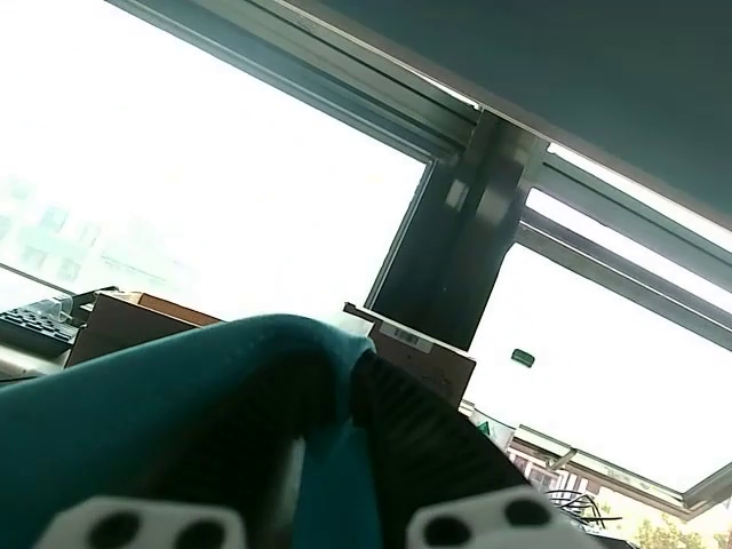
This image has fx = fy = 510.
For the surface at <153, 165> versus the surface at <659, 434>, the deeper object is the surface at <659, 434>.
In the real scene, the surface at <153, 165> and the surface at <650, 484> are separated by 133 cm, point to point.
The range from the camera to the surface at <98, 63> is 98 cm.
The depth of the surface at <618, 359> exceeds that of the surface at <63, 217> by 19 cm.
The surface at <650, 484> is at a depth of 125 cm.
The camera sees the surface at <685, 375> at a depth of 120 cm.
